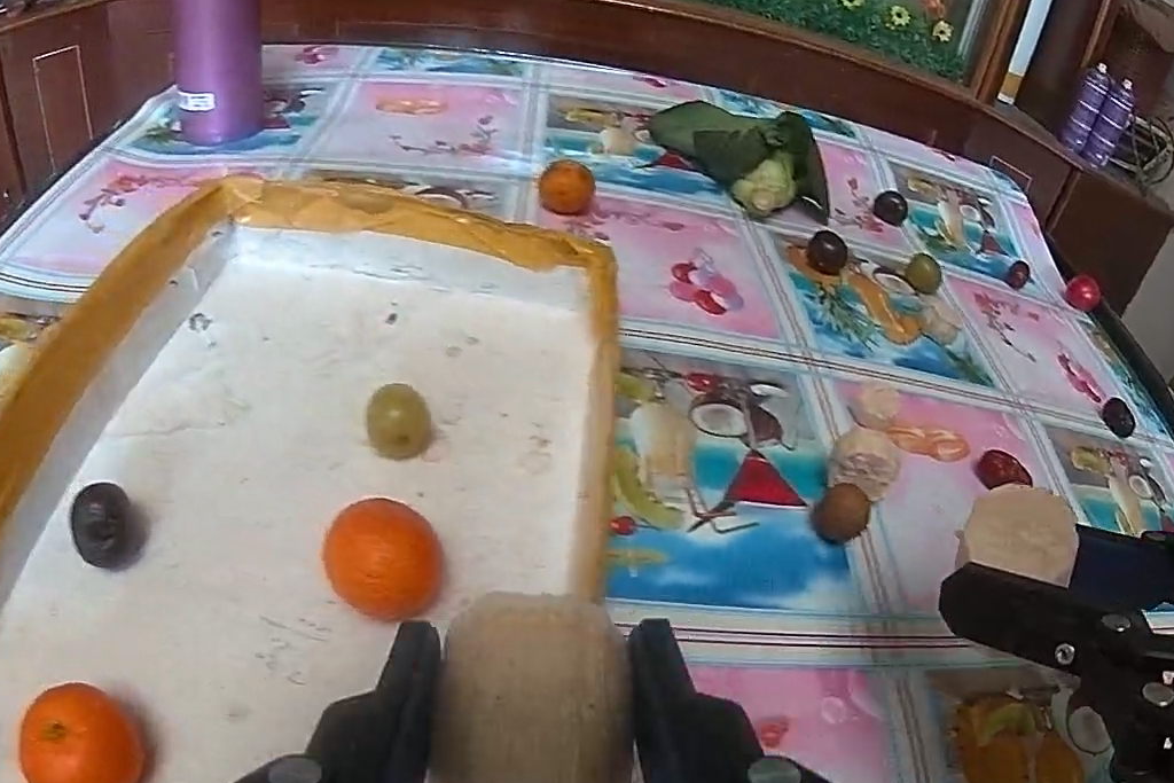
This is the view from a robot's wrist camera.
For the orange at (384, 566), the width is 3.5 cm.
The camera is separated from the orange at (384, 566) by 18.6 cm.
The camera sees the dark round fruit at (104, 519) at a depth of 18.8 cm.
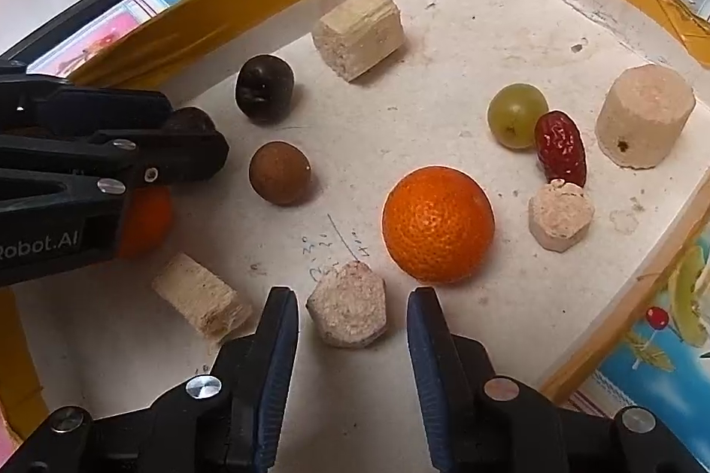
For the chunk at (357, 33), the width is 3.9 cm.
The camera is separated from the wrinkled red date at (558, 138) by 14.6 cm.
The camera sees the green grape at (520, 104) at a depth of 16.0 cm.
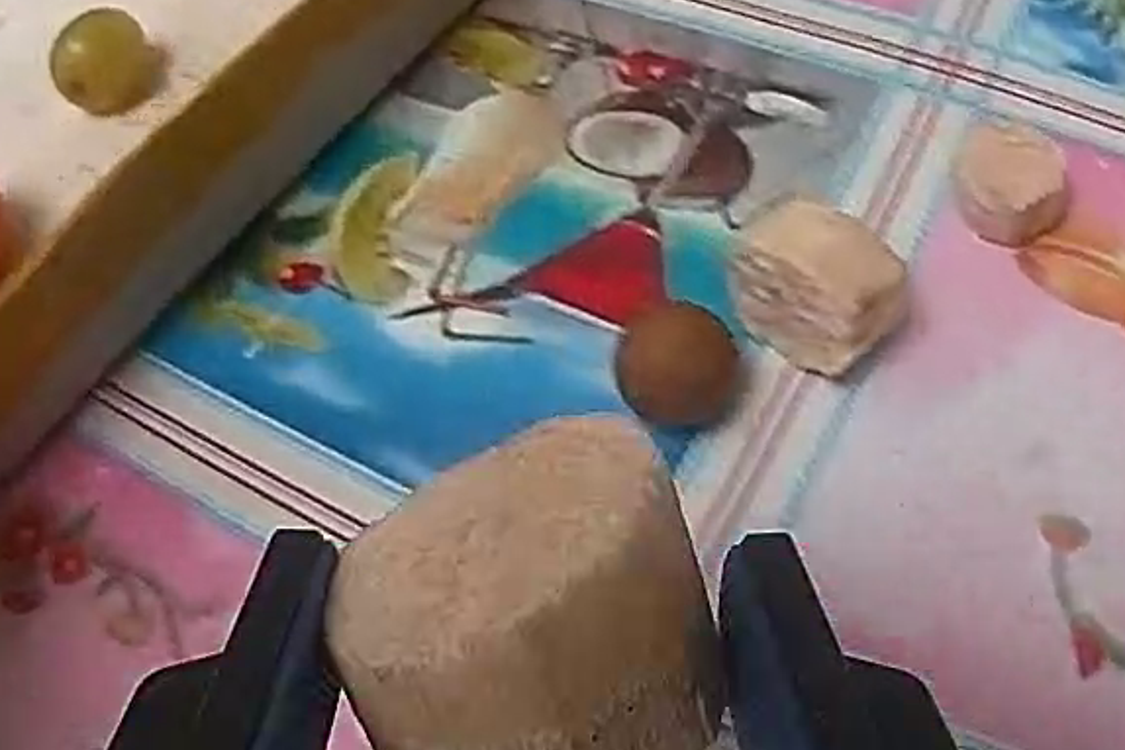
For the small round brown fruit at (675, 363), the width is 2.1 cm.
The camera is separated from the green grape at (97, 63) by 27.3 cm.
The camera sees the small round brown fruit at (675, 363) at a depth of 19.6 cm.
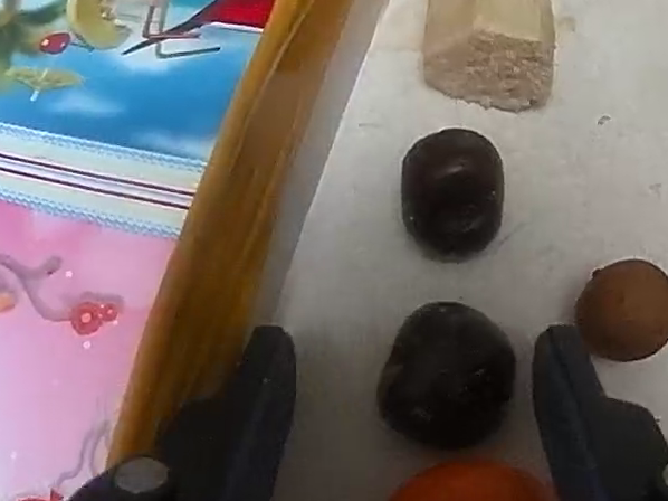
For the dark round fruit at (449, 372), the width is 2.4 cm.
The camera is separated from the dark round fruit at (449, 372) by 11.7 cm.
